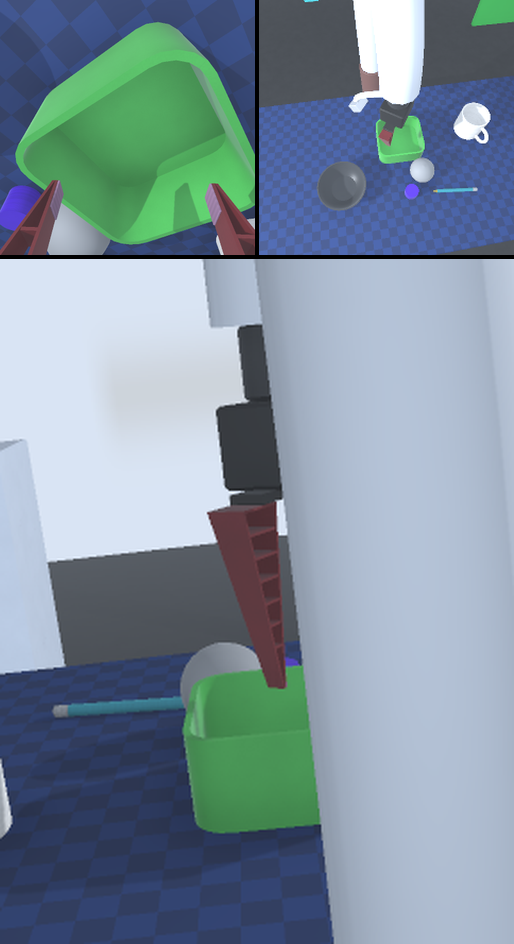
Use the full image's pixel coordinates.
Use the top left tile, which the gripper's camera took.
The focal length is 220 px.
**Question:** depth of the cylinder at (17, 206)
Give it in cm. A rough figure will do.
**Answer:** 21 cm

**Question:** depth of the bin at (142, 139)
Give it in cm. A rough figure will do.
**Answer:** 19 cm

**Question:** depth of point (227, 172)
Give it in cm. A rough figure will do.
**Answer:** 18 cm

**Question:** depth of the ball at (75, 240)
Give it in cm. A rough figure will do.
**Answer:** 18 cm

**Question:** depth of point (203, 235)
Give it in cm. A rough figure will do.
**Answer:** 29 cm

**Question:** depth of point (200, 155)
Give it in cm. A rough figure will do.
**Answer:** 20 cm

